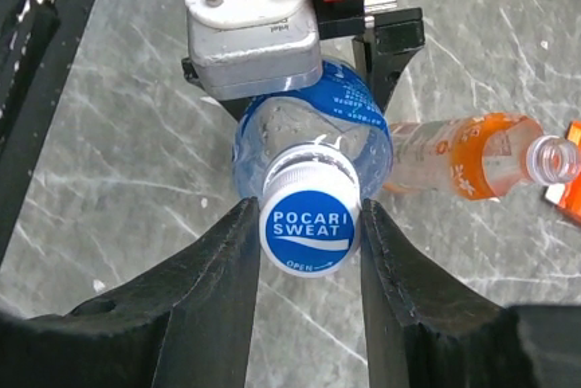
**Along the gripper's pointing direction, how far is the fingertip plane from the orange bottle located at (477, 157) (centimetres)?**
13.3cm

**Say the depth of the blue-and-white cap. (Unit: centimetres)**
13.7cm

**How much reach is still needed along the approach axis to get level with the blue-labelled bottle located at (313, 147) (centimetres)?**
2.0cm

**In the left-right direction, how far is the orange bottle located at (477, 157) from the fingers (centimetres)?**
10.1cm right

